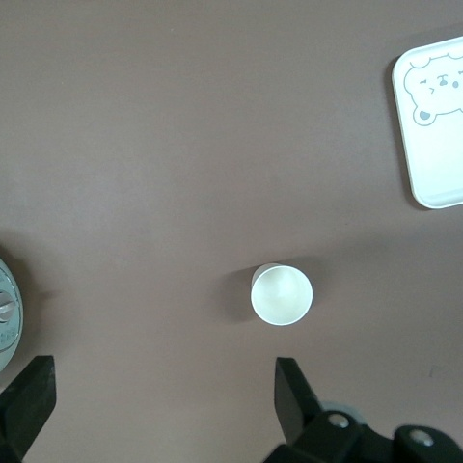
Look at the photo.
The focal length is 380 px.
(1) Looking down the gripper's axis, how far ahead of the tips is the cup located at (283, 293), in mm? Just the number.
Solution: 334
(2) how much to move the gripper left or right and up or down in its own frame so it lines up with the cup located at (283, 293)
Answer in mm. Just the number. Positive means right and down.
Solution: (137, 45)
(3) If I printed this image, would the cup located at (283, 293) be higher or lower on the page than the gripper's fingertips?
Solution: higher
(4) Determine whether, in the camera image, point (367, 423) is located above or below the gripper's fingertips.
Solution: below
